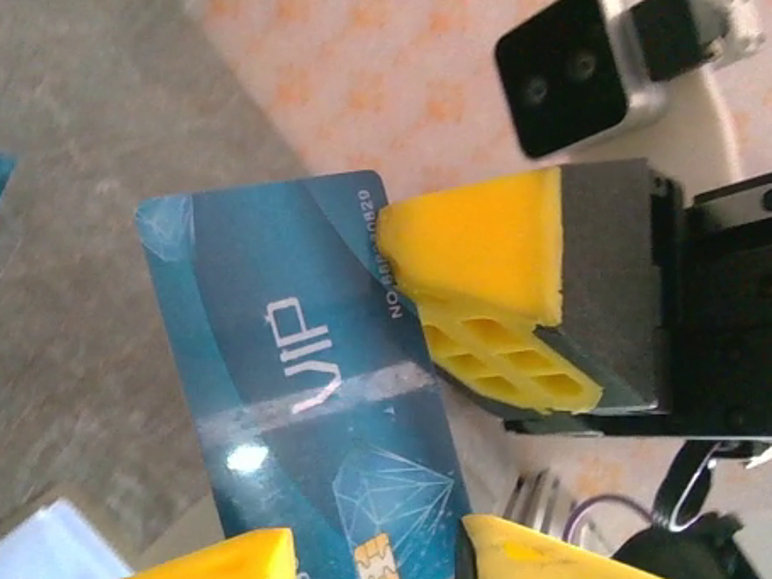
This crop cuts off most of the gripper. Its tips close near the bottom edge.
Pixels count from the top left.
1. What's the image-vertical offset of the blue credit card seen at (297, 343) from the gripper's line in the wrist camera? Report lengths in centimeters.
1.3 up
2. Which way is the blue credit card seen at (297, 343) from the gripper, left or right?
left
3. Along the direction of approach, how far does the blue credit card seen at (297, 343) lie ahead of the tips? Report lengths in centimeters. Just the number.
3.7
